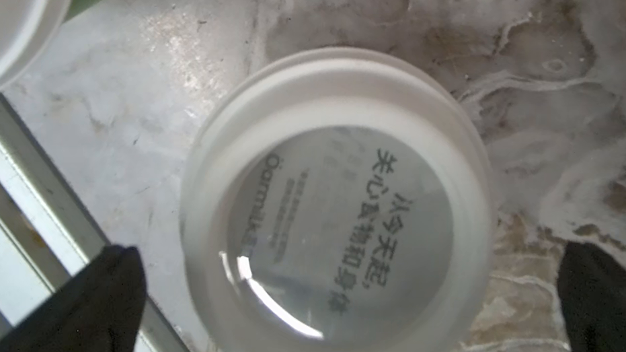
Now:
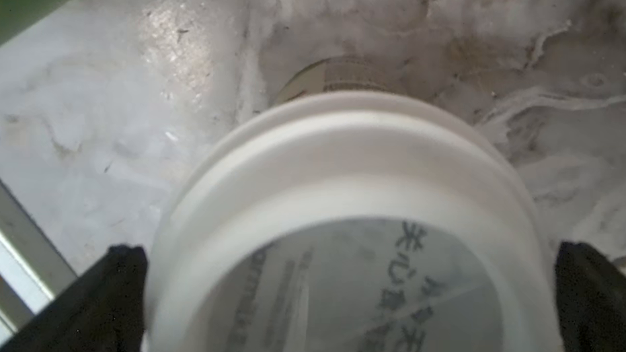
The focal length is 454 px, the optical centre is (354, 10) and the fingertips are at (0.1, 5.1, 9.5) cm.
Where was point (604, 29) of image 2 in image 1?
[561, 20]
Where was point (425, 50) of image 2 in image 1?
[407, 38]
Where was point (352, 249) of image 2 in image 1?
[339, 170]
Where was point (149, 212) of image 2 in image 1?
[170, 180]
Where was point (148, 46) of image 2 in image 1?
[172, 35]
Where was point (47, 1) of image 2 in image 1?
out of view
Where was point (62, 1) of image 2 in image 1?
out of view
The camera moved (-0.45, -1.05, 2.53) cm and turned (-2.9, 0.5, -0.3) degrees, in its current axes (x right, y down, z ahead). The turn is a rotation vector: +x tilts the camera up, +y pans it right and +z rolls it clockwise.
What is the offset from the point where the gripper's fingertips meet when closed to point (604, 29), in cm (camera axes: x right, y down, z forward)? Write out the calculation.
In image 1: (561, 20)
Lens distortion: small
With the camera's turn undone = (561, 20) rotated by (2.9, -0.5, 0.3) degrees = (556, -2)
Disparity in x = 556 − 604 = -48 px
Pixels from centre = 556 − 354 = 202 px
Depth = (focal length × move right − pixels from centre × move ahead) ÷ disparity = (454 × (-0.45) − 202 × 2.53) ÷ (-48) = (-204.3 − 511.06) ÷ (-48) = -715.36 ÷ (-48) = 14.9 cm
Right of the camera = (x − centre x) × depth ÷ focal length = (604 − 354) × 14.9 ÷ 454 = 8.2 cm
Down from the camera = (y − centre y) × depth ÷ focal length = (29 − 10) × 14.9 ÷ 454 = 0.6 cm
From the fingertips = (right, down, depth) − fingertips = (8.2, 0.6, 14.9) − (0.1, 5.1, 9.5) = (8.1, -4.5, 5.4) cm
Would the fingertips close on that exact spot? no
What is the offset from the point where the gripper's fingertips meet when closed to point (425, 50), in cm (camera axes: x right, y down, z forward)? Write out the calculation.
In image 1: (407, 38)
Lens distortion: small
With the camera's turn undone = (407, 38) rotated by (2.9, -0.5, 0.3) degrees = (403, 15)
Disparity in y = 15 − 50 = -35 px
Pixels from centre = 15 − 10 = 5 px
Depth = (focal length × move down − pixels from centre × move ahead) ÷ disparity = (454 × (-1.05) − 5 × 2.53) ÷ (-35) = (-476.7 − 12.65) ÷ (-35) = -489.35 ÷ (-35) = 14.0 cm
Right of the camera = (x − centre x) × depth ÷ focal length = (425 − 354) × 14.0 ÷ 454 = 2.2 cm
Down from the camera = (y − centre y) × depth ÷ focal length = (50 − 10) × 14.0 ÷ 454 = 1.2 cm
From the fingertips = (right, down, depth) − fingertips = (2.2, 1.2, 14.0) − (0.1, 5.1, 9.5) = (2.1, -3.9, 4.5) cm
Would the fingertips close on that exact spot? no
